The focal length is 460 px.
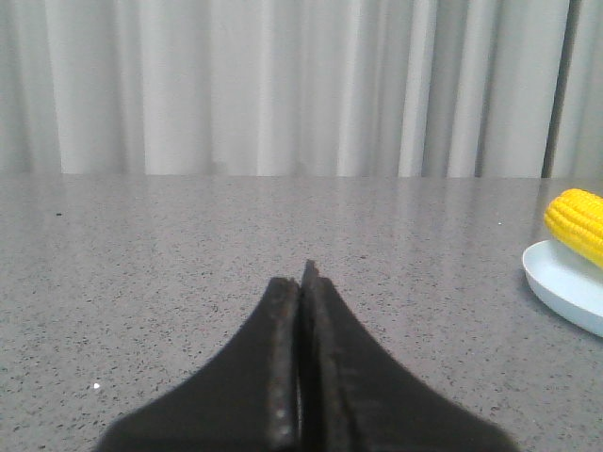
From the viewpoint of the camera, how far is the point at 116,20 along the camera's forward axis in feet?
2.286

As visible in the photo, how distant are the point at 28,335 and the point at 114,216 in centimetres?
25.5

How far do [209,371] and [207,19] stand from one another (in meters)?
0.697

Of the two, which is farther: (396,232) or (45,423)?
(396,232)

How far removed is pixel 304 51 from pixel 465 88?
0.861ft

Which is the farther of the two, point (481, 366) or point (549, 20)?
point (549, 20)

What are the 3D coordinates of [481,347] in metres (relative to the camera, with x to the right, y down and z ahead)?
(0.116, 0.092, 0.301)

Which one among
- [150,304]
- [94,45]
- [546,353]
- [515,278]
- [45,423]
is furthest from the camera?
[94,45]

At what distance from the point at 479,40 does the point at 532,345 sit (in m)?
0.552

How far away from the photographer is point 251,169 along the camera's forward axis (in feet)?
2.504

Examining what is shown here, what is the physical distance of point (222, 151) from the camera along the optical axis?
0.754 metres

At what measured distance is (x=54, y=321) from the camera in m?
0.321

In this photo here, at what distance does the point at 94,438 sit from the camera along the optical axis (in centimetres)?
22.3

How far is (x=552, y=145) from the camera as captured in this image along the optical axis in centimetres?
78.2

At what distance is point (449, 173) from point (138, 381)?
64.3cm

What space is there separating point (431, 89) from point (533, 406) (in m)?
0.581

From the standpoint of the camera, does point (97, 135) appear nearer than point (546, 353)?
No

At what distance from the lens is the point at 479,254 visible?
1.479ft

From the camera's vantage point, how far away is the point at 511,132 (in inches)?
30.55

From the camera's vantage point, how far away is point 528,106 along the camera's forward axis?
757 millimetres

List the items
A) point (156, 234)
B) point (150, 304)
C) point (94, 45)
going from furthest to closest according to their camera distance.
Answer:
point (94, 45), point (156, 234), point (150, 304)

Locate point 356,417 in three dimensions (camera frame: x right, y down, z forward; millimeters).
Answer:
(7, 28, 62)

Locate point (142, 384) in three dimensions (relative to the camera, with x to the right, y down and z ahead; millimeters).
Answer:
(-89, 100, 260)
